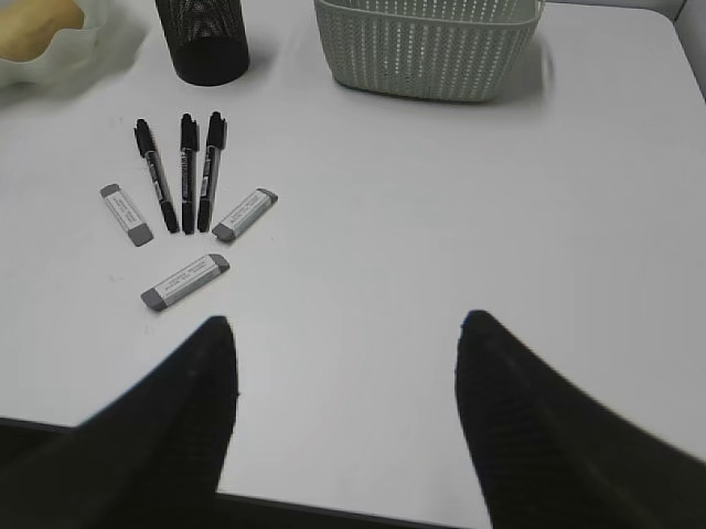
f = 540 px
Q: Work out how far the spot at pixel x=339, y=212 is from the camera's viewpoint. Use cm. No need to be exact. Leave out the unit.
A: 43
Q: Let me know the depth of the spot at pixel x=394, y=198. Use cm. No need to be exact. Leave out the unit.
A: 44
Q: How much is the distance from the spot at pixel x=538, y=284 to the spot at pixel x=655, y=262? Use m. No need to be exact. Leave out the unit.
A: 0.09
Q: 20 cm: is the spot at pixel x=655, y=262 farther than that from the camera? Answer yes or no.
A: Yes.
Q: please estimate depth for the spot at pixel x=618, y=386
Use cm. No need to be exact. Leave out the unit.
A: 34
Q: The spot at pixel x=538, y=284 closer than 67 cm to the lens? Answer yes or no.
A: Yes.
